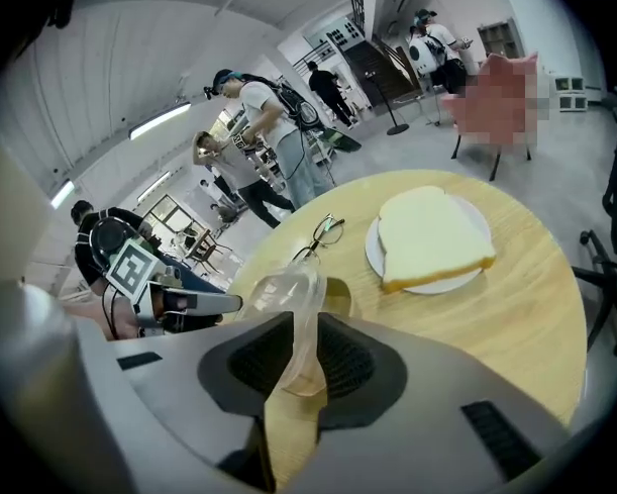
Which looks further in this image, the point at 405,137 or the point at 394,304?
the point at 405,137

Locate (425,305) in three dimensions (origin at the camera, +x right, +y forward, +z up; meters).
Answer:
(0.119, 0.130, -0.061)

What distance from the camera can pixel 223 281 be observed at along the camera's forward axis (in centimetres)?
245.4

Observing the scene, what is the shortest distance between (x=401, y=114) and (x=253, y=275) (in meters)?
3.528

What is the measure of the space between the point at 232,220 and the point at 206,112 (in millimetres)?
3294

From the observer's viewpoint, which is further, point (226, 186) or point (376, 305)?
point (226, 186)

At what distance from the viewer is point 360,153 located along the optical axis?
2.295m

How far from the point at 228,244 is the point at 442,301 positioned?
4.052 m

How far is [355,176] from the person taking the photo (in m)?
1.901

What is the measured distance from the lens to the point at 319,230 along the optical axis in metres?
0.315

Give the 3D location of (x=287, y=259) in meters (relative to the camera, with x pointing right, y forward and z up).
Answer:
(-0.047, 0.335, -0.027)

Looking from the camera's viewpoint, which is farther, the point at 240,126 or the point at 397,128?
the point at 240,126

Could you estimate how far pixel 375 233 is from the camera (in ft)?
0.708

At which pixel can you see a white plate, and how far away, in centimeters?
(374, 250), 20.4 centimeters

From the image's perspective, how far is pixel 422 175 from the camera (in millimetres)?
233

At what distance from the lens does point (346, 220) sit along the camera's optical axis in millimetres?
286

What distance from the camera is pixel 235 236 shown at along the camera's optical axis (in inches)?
141.55

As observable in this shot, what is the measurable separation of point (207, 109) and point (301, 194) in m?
3.931
